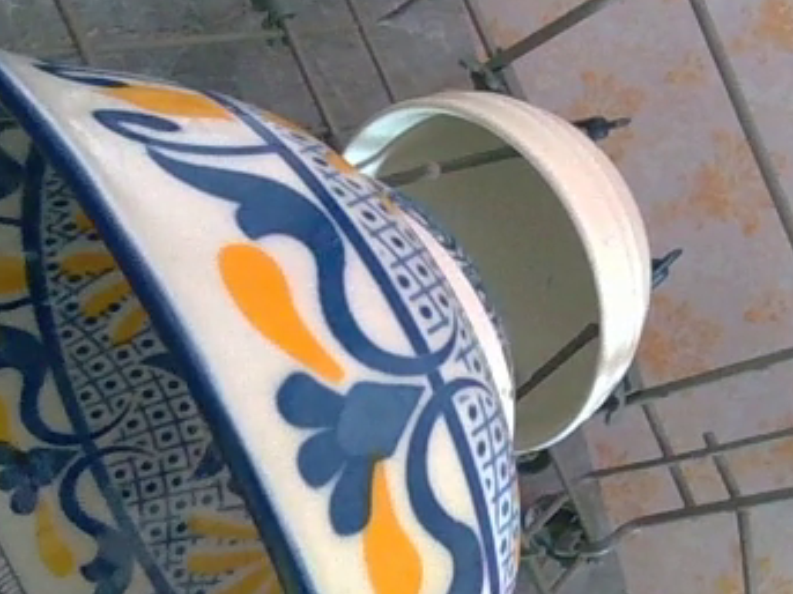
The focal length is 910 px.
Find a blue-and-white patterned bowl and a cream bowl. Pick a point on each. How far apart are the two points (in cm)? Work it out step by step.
Blue-and-white patterned bowl: pixel (285, 306), depth ≈ 7.6 cm
Cream bowl: pixel (537, 262), depth ≈ 28.7 cm
Gap in the image plane ≈ 4.4 cm
Depth gap = 28.7 − 7.6 = 21.1 cm
Distance = √(gap in the image plane² + depth gap²) = √(4.4² + 21.1²) = 21.6 cm
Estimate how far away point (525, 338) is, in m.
0.292
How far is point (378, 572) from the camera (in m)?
0.075
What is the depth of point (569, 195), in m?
0.241
